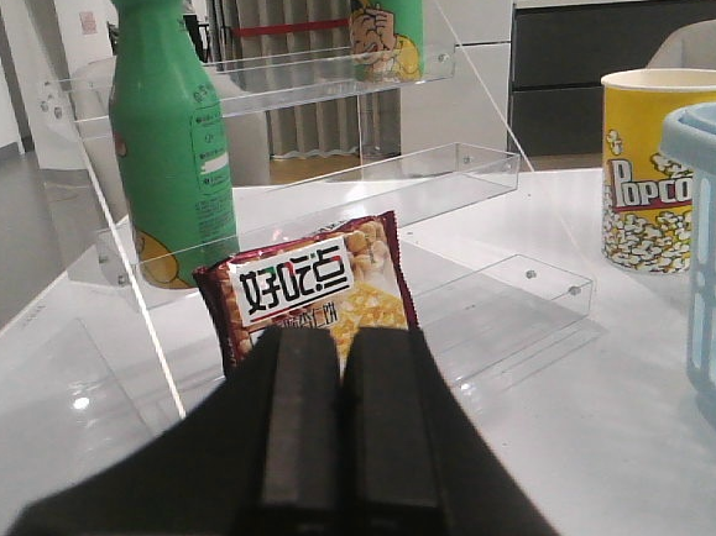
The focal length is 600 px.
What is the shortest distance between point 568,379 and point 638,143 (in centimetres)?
23.2

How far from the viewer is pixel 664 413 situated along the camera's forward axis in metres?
0.41

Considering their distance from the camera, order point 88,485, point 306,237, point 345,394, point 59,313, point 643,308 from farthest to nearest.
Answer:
1. point 59,313
2. point 643,308
3. point 306,237
4. point 345,394
5. point 88,485

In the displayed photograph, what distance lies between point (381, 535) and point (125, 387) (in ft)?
1.43

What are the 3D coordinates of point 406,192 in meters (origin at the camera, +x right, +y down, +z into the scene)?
(0.038, -0.060, 0.476)

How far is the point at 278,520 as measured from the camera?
0.07 m

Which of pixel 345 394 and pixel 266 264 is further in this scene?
pixel 266 264

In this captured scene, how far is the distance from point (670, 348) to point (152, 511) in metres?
0.49

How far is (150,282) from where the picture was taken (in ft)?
1.23

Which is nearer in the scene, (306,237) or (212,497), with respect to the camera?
(212,497)

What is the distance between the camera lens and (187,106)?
1.121 feet

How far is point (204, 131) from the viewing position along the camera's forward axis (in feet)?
1.16

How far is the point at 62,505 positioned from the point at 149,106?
0.31 metres

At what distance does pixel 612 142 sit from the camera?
563 millimetres

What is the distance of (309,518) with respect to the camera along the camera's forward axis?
73 millimetres

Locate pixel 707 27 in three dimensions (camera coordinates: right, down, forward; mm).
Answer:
(862, -593, 1492)

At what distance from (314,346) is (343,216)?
0.31 meters

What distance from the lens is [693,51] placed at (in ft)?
4.92

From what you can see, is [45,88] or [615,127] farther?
[615,127]

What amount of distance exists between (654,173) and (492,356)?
227mm

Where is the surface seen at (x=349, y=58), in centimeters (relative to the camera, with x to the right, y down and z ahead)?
(-0.7, -17.7, 50.2)

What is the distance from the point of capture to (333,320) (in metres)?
0.38

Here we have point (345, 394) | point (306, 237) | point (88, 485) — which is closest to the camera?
point (88, 485)
